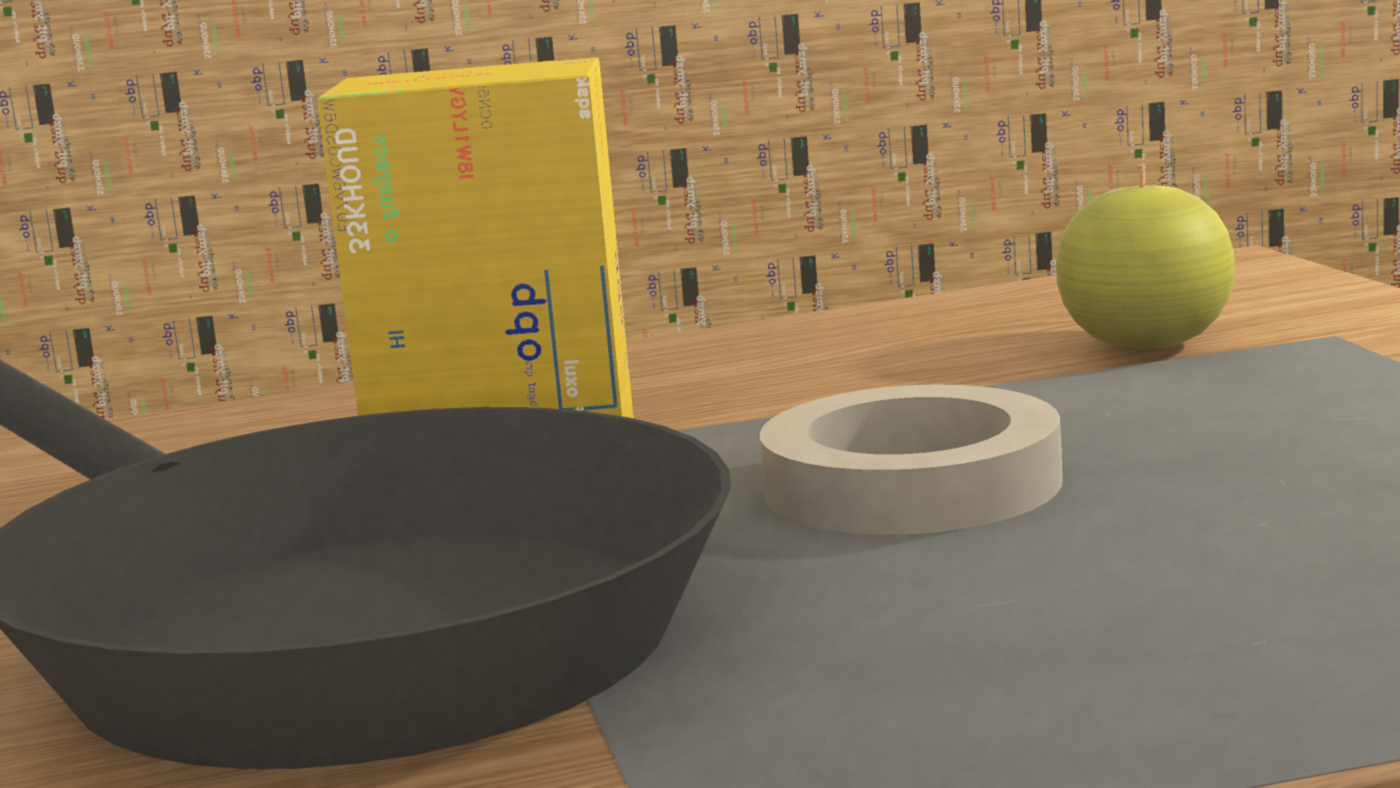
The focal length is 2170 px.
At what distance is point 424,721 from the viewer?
23.88 inches

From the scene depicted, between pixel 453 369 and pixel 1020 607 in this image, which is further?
pixel 453 369

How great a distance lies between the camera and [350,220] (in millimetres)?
812

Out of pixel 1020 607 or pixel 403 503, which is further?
pixel 403 503

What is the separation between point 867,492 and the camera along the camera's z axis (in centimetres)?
76.2

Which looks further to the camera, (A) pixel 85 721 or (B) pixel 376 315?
(B) pixel 376 315

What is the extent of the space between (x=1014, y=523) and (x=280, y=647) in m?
0.290

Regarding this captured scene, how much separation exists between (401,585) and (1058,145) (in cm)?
333.8

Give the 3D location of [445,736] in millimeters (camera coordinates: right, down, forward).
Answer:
(-72, 97, 614)

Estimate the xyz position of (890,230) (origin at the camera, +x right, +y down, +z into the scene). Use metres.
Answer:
(0.348, -0.299, 3.967)

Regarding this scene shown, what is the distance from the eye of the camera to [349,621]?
28.09 inches

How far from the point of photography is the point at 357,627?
0.707m

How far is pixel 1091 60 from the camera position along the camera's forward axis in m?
3.919

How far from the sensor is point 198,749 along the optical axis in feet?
2.015

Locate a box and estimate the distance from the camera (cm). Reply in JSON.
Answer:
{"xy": [477, 238], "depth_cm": 81.3}

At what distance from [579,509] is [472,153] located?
5.54 inches

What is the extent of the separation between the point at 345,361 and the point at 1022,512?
10.697 ft

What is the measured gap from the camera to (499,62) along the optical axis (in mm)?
3832
